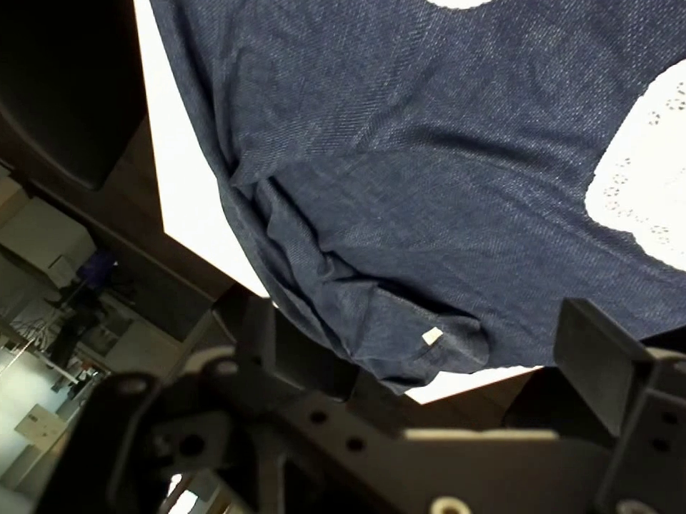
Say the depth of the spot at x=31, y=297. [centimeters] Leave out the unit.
408.9
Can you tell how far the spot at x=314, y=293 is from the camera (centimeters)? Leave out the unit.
96.3
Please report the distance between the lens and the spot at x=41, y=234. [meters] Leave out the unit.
3.564
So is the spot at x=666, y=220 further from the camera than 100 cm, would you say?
No.
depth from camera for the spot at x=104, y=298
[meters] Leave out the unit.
4.790
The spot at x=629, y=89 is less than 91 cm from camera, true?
Yes.
